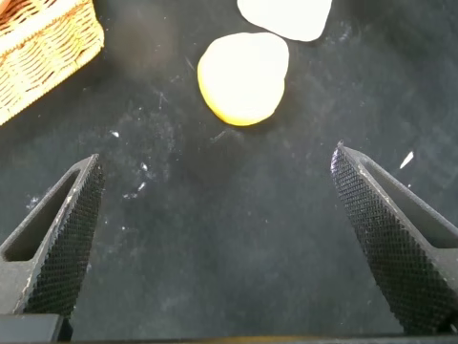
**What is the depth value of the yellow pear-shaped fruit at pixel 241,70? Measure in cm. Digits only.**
24.0

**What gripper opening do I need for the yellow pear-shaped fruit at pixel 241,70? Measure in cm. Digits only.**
6.8

